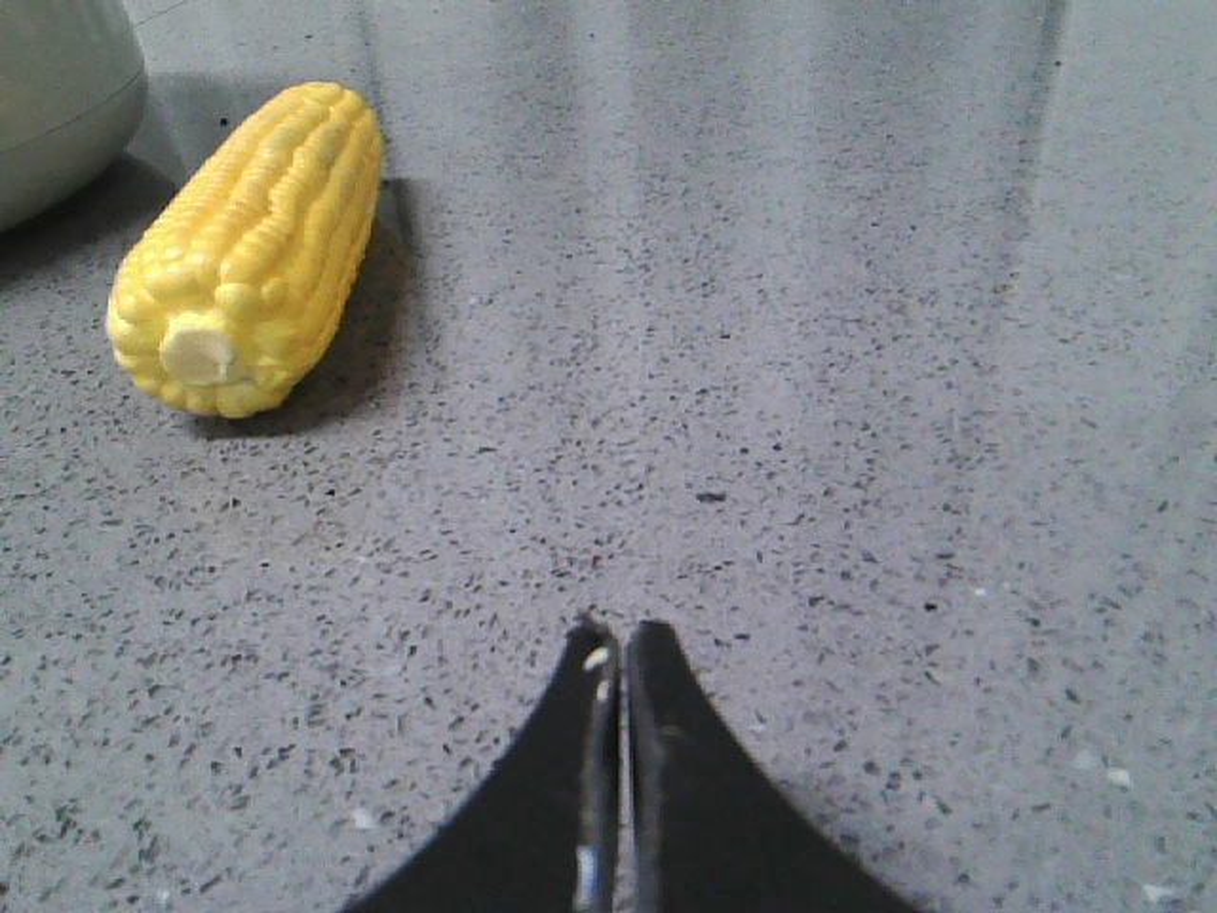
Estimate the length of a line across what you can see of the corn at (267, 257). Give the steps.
Physical size ~ 5.0 cm
Opposite edges: (185, 187), (341, 320)
Size in the image = sqrt((341 - 185)**2 + (320 - 187)**2) = 205 px
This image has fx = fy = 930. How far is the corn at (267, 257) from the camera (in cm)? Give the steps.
Depth = focal length * physical size / size in the image = 930 * 5.0 / 205 = 22.7 cm
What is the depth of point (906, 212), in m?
0.305
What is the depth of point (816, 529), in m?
0.191
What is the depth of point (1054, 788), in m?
0.144
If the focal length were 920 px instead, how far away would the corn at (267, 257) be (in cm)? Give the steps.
Depth = focal length * physical size / size in the image = 920 * 5.0 / 205 = 22.4 cm
